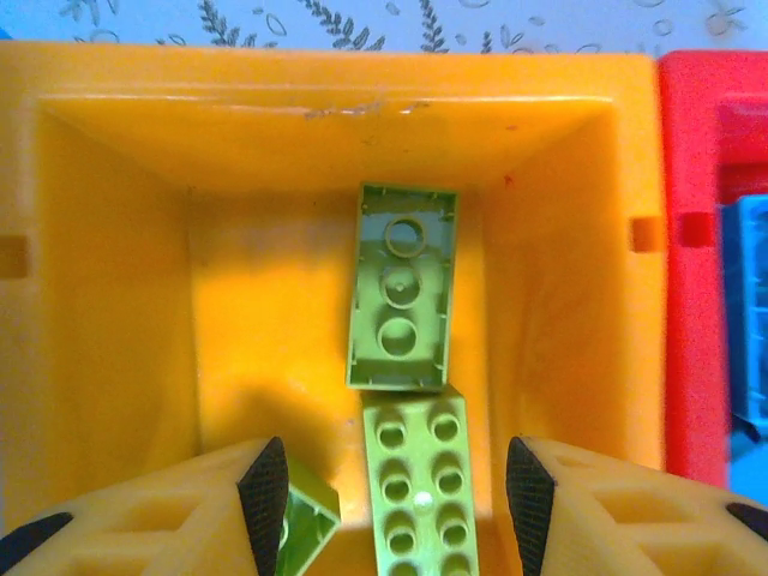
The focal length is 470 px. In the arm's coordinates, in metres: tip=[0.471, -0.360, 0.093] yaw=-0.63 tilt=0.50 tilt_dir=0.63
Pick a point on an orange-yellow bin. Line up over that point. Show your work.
Orange-yellow bin: pixel (107, 300)
Spot straight below the gripper: (370, 408)
Error right in the picture ≈ -0.057 m
Error up in the picture ≈ 0.033 m
Picture right, in the arm's axes = (cos(yaw), sin(yaw)) = (cos(-0.63), sin(-0.63)) = (0.808, -0.589)
Picture up, in the arm's axes = (-sin(yaw), cos(yaw)) = (0.589, 0.808)
Move = error right * picture right + error up * picture up = -0.057 * (0.808, -0.589) + 0.033 * (0.589, 0.808) = (-0.027, 0.060) m
Goal = tip + move = (0.471, -0.360) + (-0.027, 0.060) = (0.444, -0.300) m
Length of the move = sqrt((-0.027)^2 + 0.060^2) = 0.066 m
Already lined up (within 0.02 m)? 0.066 >= 0.02, so no
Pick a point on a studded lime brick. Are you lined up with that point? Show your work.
Studded lime brick: pixel (419, 503)
Spot straight below the gripper: (370, 408)
Error right in the picture ≈ 0.014 m
Error up in the picture ≈ -0.029 m
Picture right, in the arm's axes = (cos(yaw), sin(yaw)) = (cos(-0.63), sin(-0.63)) = (0.808, -0.589)
Picture up, in the arm's axes = (-sin(yaw), cos(yaw)) = (0.589, 0.808)
Move = error right * picture right + error up * picture up = 0.014 * (0.808, -0.589) + (-0.029) * (0.589, 0.808) = (-0.006, -0.032) m
Goal = tip + move = (0.471, -0.360) + (-0.006, -0.032) = (0.465, -0.392) m
Length of the move = sqrt((-0.006)^2 + (-0.032)^2) = 0.033 m
Lined up (within 0.02 m)? 0.033 >= 0.02, so no
